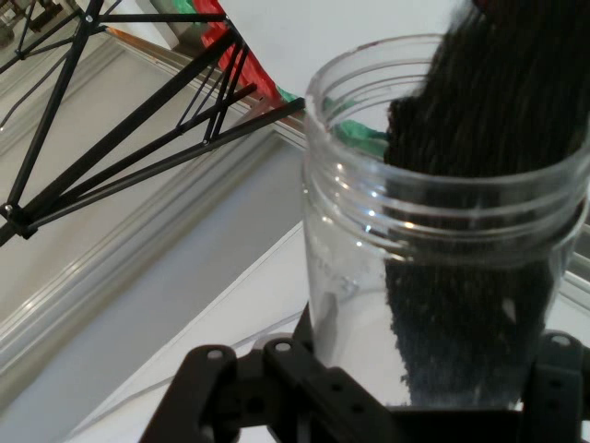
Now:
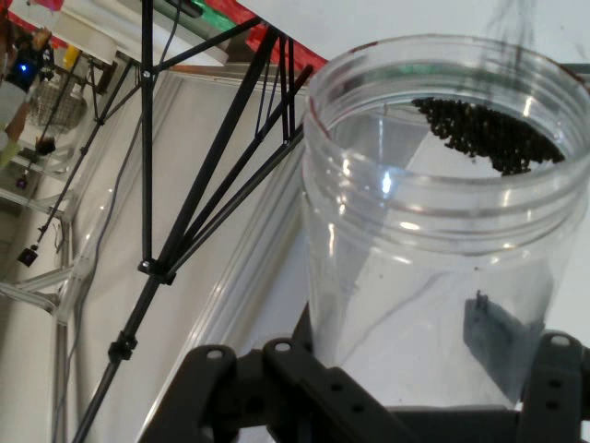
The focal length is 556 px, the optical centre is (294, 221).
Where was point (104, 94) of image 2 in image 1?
[37, 32]
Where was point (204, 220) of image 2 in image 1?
[90, 187]
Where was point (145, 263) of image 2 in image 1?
[7, 206]
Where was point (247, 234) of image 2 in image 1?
[129, 220]
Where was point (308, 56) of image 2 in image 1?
[256, 75]
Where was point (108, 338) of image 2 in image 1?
out of view
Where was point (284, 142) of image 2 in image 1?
[203, 141]
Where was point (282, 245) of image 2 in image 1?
[161, 244]
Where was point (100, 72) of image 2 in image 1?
[42, 9]
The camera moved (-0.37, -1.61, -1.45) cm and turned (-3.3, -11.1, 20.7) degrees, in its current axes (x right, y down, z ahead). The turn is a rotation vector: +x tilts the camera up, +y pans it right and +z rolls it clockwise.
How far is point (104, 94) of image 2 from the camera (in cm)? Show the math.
Match in image 1: (37, 32)
Lens distortion: small
Without the rotation = (37, 32) rotated by (3.3, 11.1, -20.7) degrees = (102, 91)
Shift in y = 91 − 94 = -3 px, too small to triangulate
Estimated depth ≈ 333.1 cm
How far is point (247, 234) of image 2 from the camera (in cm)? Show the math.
Match in image 1: (129, 220)
Lens distortion: small
Without the rotation = (129, 220) rotated by (3.3, 11.1, -20.7) degrees = (243, 227)
Shift in y = 227 − 234 = -7 px, too small to triangulate
Estimated depth ≈ 110.5 cm
